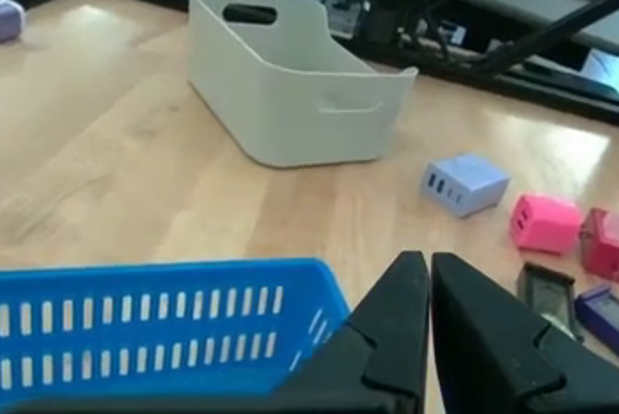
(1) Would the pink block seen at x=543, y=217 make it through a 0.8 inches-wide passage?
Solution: No.
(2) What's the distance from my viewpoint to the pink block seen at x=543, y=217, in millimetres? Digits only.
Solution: 418
